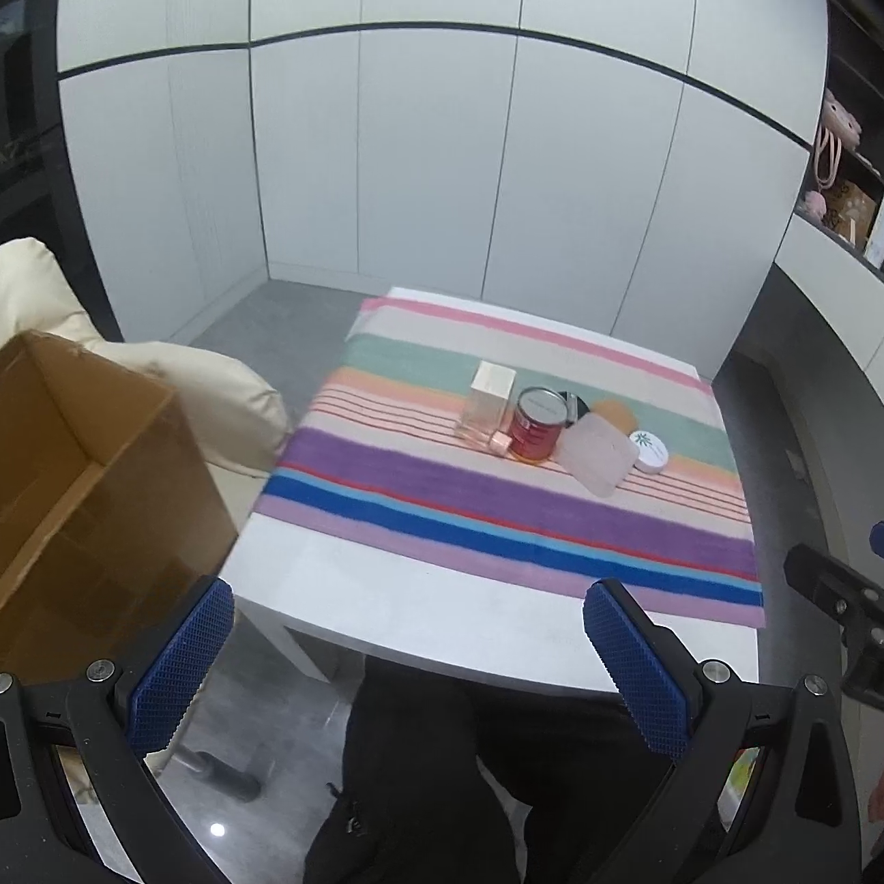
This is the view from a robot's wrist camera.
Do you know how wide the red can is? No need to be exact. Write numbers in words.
Five centimetres.

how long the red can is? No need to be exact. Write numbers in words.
Eight centimetres.

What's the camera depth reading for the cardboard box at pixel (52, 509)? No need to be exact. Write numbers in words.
Thirty-nine centimetres.

